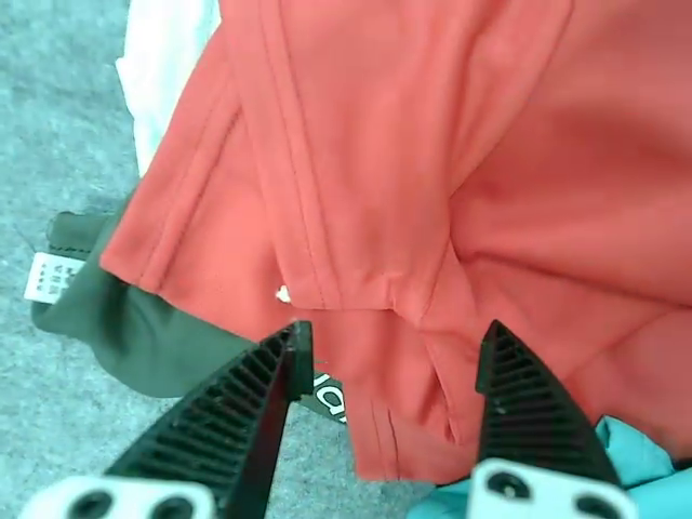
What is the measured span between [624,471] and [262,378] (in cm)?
14.7

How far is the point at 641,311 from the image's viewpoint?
164mm

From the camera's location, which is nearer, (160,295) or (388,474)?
(160,295)

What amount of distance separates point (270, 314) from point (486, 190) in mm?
79

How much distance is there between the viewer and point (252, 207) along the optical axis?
0.504 feet

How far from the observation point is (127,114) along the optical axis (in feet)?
0.562

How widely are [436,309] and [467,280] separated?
0.048ft

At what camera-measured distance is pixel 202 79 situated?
0.487ft

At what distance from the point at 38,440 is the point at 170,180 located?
146 mm

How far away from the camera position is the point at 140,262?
5.83 inches

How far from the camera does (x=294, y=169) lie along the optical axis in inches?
5.90

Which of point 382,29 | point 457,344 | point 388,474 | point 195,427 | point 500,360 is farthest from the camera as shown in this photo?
point 388,474

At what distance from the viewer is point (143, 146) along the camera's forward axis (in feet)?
0.556

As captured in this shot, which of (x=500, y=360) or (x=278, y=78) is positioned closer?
(x=500, y=360)

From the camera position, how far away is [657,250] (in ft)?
0.491

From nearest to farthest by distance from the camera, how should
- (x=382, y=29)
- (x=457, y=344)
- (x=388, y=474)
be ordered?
(x=382, y=29), (x=457, y=344), (x=388, y=474)

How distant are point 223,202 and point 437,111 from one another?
70 millimetres

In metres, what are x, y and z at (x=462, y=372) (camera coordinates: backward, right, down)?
(-0.169, 0.044, 0.040)

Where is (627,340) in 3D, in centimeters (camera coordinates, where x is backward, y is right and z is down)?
(-17.3, 10.3, 3.0)

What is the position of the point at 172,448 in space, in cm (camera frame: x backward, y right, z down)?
(-8.6, -2.8, 3.4)

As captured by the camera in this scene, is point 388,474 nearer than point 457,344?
No

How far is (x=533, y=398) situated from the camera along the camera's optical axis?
9.7cm

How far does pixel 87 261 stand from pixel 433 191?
0.356 ft
